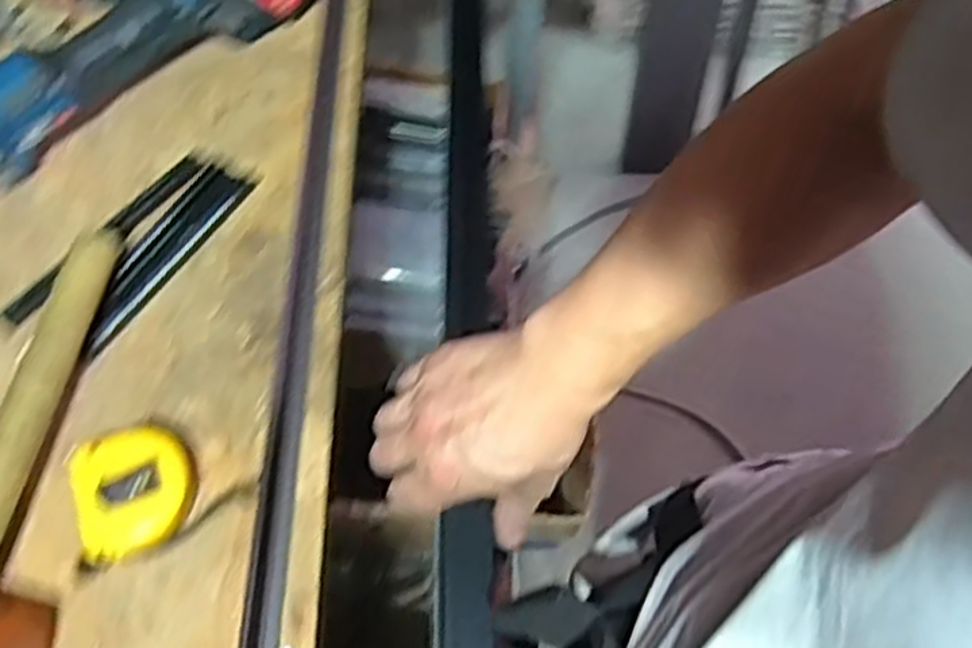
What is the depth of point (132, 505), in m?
0.504
